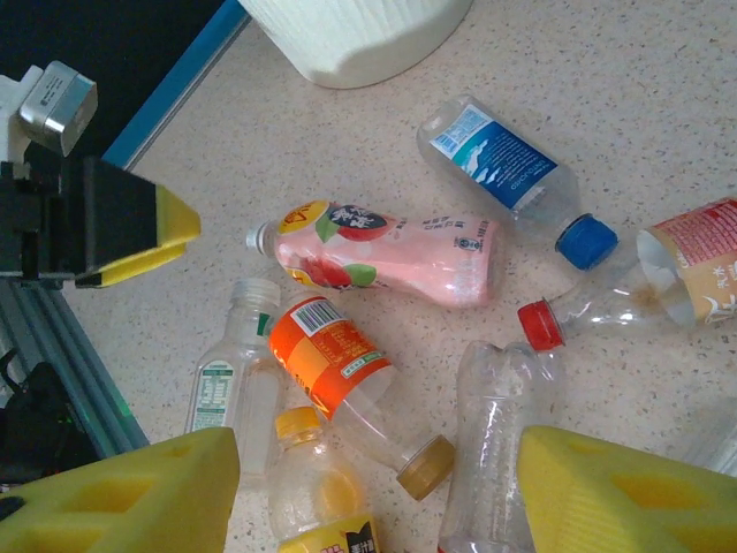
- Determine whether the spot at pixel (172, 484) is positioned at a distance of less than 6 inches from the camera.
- yes
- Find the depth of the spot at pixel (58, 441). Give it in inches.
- about 17.2 inches
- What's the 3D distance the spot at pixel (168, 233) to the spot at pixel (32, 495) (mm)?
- about 208 millimeters
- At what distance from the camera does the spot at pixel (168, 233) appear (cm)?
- about 25.3 centimeters
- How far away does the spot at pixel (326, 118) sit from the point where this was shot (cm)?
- about 46.3 centimeters
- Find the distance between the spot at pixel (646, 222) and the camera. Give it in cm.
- about 30.2 centimeters
